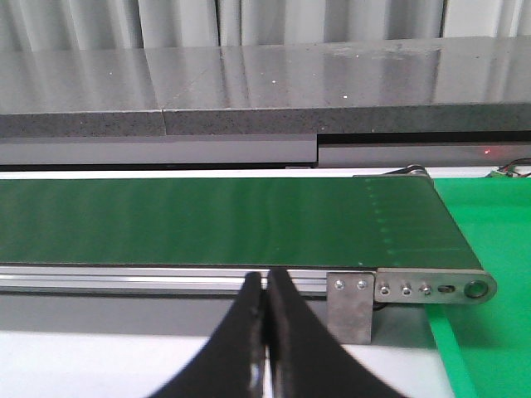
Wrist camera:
Width-wise, the metal bracket comes in at 3.3 centimetres.
